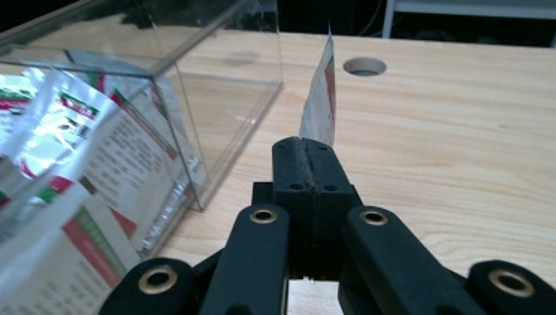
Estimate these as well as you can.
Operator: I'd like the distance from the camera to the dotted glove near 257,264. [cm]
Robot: I'd need a view that shows the dotted glove, and this one doesn't.
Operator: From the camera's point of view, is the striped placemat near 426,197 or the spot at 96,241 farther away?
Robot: The camera can't see the striped placemat from here.
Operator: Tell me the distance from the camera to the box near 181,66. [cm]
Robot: It's 18.3cm away.
